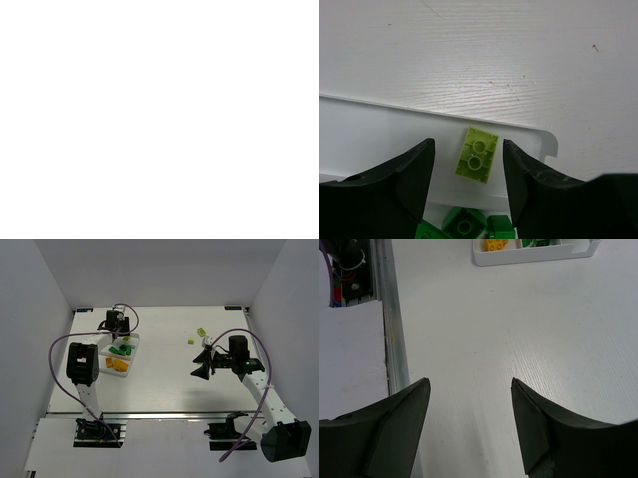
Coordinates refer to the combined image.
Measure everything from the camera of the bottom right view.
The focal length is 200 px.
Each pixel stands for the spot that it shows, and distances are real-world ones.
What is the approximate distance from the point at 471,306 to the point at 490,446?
274 mm

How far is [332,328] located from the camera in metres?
0.43

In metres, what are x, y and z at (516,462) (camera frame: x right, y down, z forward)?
(0.059, 0.160, 0.307)

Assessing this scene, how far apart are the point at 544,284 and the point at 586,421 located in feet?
1.30

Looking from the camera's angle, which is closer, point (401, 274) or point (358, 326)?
point (358, 326)

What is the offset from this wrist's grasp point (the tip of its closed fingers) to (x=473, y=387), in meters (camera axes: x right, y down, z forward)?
(-0.003, 0.030, 0.205)

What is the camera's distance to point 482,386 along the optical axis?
0.35 meters

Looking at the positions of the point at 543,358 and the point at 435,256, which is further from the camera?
the point at 435,256

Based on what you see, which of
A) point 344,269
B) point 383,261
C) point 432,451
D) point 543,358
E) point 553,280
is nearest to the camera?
point 432,451

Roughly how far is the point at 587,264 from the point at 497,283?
0.641 feet

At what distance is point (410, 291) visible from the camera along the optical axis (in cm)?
44.2

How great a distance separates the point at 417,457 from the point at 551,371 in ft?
0.90

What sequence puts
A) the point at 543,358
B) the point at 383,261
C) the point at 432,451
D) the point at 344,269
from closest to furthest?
the point at 432,451
the point at 543,358
the point at 344,269
the point at 383,261

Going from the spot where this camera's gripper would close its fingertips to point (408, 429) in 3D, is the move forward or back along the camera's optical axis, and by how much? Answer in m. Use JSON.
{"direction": "back", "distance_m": 0.044}

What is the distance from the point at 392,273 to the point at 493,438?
17.32 inches

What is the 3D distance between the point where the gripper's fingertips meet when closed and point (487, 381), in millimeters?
208

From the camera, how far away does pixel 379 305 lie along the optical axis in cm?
43.6

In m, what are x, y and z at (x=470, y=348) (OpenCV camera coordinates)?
(-0.016, -0.025, 0.380)

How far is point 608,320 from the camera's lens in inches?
14.53

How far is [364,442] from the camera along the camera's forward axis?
0.07 m

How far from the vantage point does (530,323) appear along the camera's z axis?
0.38 meters

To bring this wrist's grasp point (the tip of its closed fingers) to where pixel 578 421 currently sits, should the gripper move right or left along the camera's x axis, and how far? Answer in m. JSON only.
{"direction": "right", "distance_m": 0.043}

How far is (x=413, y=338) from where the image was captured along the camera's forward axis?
15.80 inches

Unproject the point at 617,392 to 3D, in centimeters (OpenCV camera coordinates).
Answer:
(23.4, 5.2, 32.5)

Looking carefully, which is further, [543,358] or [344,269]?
[344,269]

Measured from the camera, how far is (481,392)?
1.146 ft

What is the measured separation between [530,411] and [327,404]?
42.1 centimetres
